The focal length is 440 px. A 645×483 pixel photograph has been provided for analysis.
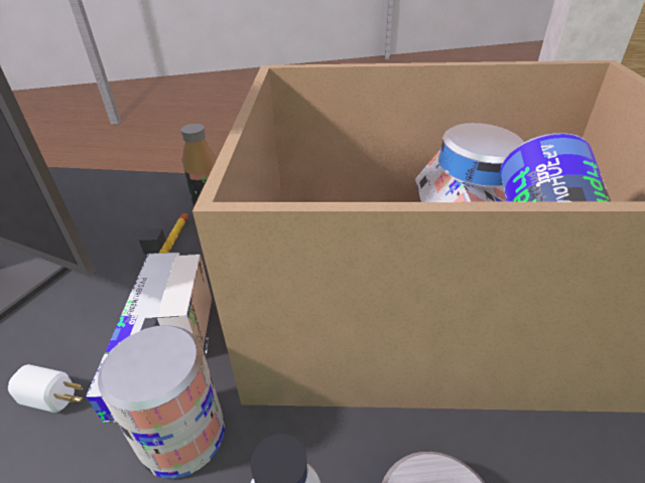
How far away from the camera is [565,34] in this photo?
1.408m

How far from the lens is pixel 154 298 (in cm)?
46.2

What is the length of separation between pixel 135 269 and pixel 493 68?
0.497 meters

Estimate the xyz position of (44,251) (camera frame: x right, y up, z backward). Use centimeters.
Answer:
(-25.7, -0.9, -40.5)

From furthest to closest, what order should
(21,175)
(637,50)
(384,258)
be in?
1. (637,50)
2. (21,175)
3. (384,258)

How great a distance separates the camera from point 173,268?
1.507ft

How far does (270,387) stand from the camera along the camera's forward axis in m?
0.392

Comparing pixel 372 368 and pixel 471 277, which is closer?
pixel 471 277

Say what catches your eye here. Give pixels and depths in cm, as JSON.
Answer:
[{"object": "can", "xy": [163, 399], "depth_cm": 29.6}, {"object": "box", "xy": [186, 297], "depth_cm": 42.5}, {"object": "cube", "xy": [152, 240], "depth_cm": 57.5}]

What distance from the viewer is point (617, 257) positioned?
0.935ft

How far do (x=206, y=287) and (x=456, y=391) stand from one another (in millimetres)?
283

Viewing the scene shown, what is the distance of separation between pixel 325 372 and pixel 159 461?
0.475ft

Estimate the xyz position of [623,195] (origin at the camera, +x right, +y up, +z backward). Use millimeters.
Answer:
(317, 48, -461)

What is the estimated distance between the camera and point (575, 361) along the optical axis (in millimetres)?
353

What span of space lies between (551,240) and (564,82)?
0.314m

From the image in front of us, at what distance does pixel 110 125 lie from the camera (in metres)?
2.475

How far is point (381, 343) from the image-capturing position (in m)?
0.348

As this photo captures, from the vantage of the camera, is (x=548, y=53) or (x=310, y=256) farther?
(x=548, y=53)
